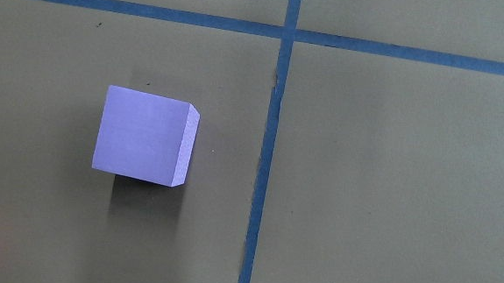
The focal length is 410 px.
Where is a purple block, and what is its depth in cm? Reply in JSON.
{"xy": [146, 137], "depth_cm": 28.4}
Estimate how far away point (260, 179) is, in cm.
34.3
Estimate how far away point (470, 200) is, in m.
0.34
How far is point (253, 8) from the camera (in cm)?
33.6
